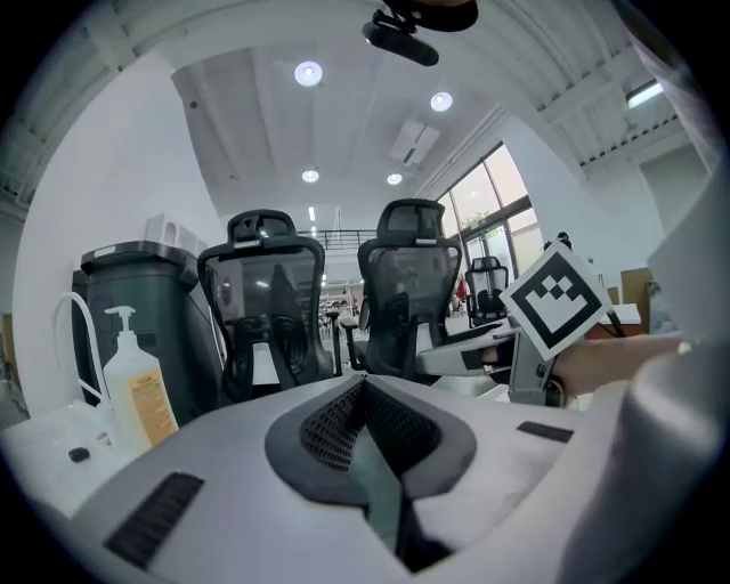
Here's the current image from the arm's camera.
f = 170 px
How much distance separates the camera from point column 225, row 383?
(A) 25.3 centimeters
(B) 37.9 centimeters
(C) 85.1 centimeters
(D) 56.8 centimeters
D

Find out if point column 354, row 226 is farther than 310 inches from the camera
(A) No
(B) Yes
A

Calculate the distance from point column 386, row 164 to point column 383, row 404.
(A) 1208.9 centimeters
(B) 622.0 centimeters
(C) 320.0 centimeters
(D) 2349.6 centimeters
B

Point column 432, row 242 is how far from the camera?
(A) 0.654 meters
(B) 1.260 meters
A

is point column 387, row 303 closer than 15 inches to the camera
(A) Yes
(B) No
B

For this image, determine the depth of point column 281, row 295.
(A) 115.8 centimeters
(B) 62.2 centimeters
B

